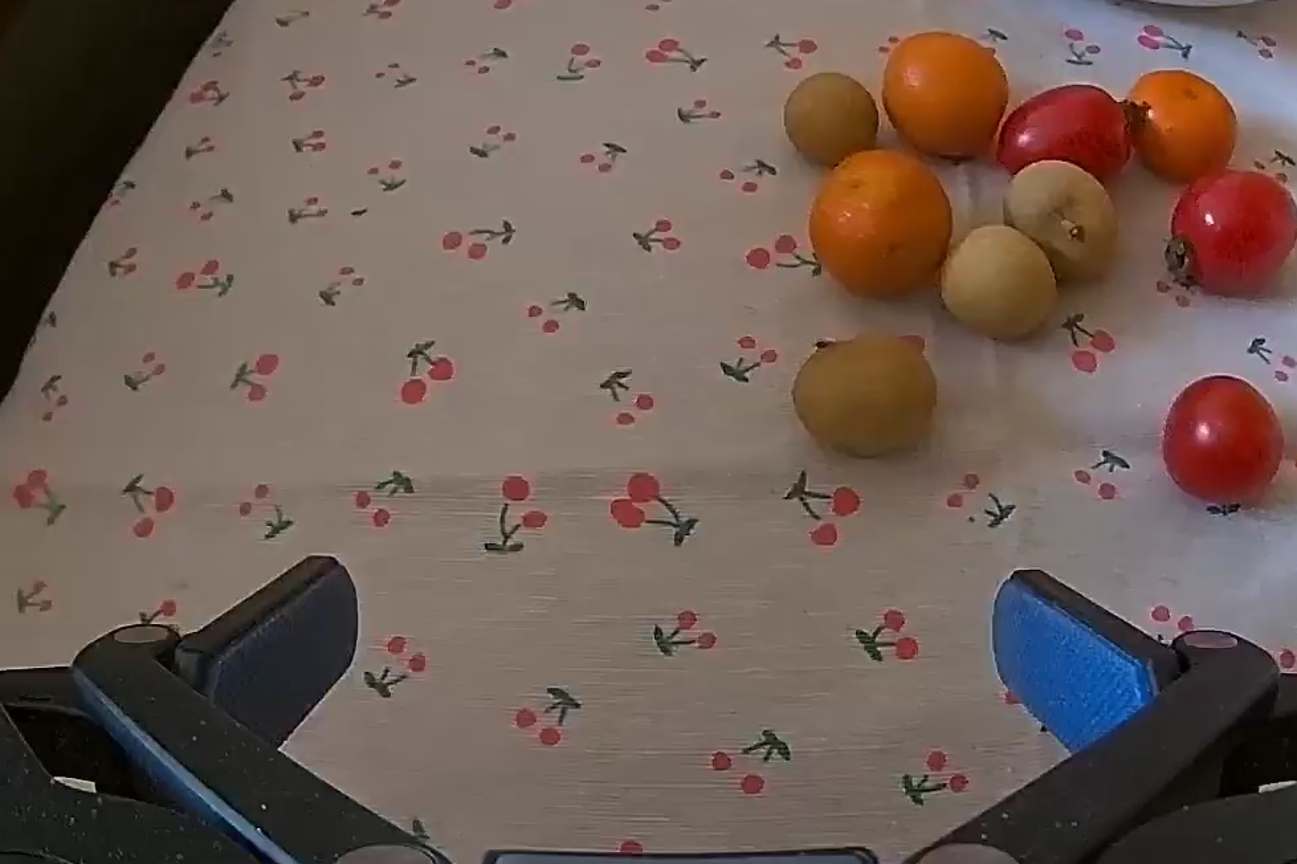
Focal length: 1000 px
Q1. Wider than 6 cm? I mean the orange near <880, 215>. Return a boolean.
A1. False

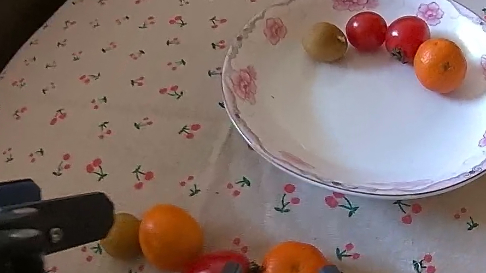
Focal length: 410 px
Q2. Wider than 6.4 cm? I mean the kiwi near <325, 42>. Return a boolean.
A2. False

